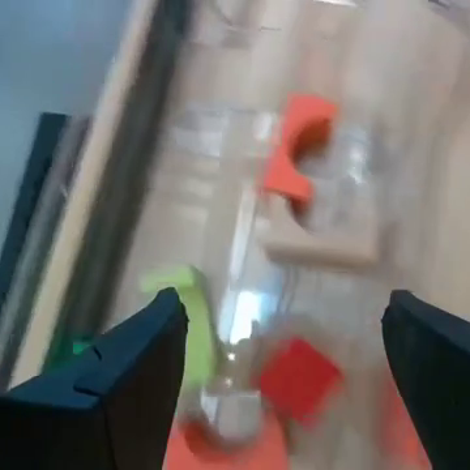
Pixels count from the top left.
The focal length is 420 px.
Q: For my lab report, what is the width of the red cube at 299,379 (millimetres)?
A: Maybe 29 mm.
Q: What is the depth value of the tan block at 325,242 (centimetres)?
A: 22.1 cm.
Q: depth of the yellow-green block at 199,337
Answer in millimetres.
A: Depth: 234 mm.
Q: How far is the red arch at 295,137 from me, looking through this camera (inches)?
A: 9.5 in from the camera.
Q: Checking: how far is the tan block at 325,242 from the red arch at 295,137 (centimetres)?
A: I get 6.4 cm.
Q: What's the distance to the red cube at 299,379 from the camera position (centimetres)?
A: 18.3 cm or so.
